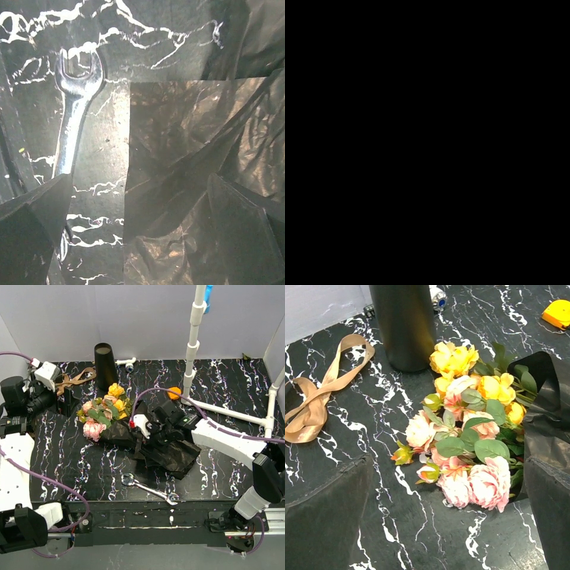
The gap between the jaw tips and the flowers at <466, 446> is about 23.3cm.
